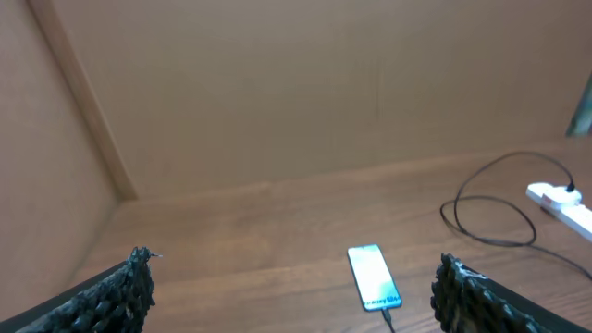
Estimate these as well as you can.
check: width of the phone at (376, 288) < 0.05 m? Format: JSON
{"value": false}

Can you tell how far the phone at (376, 288) is from the camera (metres)? Format: JSON
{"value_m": 0.618}

